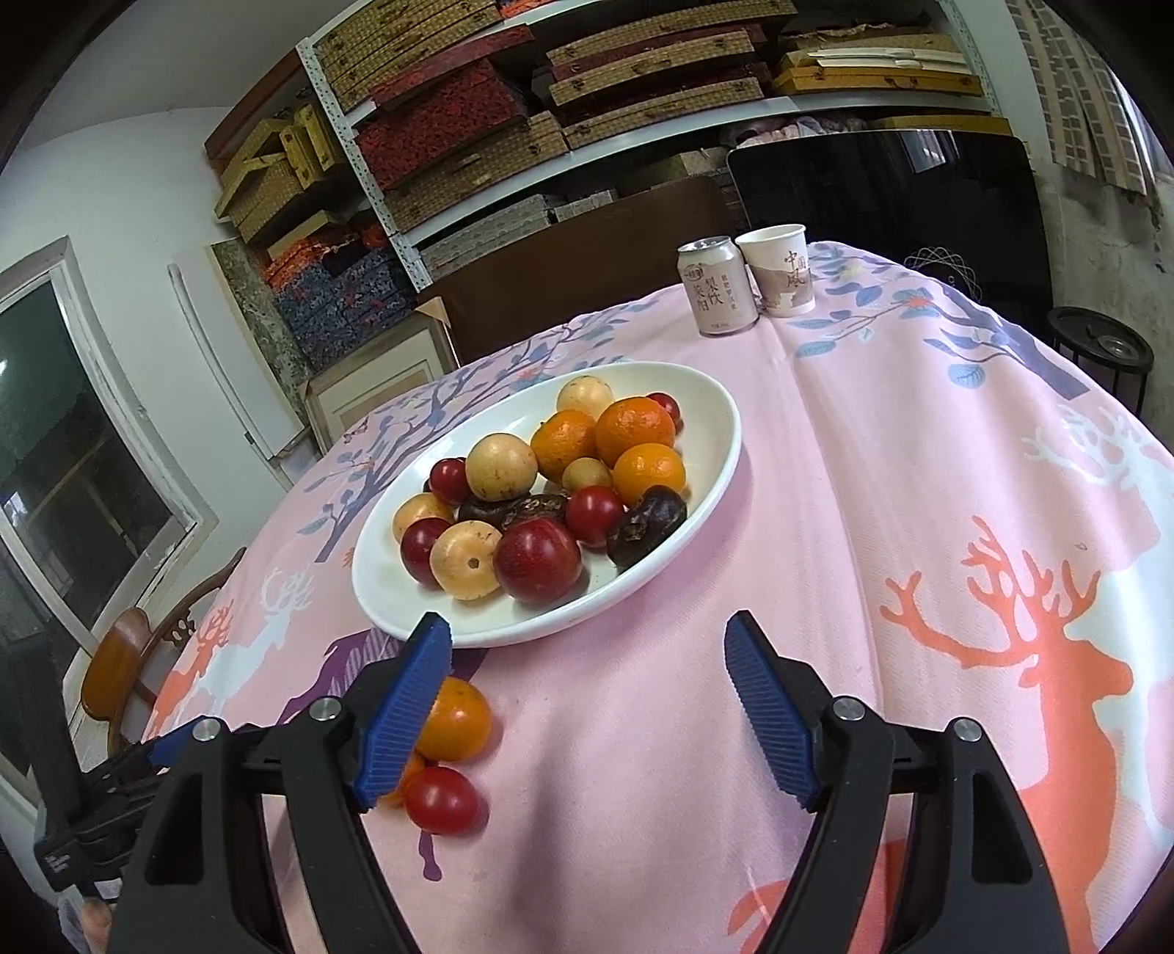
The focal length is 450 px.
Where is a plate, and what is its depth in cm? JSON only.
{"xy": [389, 594], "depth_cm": 24.7}
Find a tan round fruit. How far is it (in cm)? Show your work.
Location: (462, 551)
Opposite edges: (462, 600), (466, 521)
Size in the image = √((466 - 462)² + (600 - 521)²) = 79 px
Real size ≈ 4.0 cm
Distance from the camera = focal length · real size / size in the image = 450 · 4.0 / 79 = 22.8 cm
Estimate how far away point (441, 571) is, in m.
0.22
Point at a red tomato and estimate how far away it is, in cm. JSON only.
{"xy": [442, 800], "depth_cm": 13.3}
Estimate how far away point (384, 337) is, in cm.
119.8
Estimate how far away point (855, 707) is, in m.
0.07
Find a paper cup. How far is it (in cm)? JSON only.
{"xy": [776, 253], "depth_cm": 34.4}
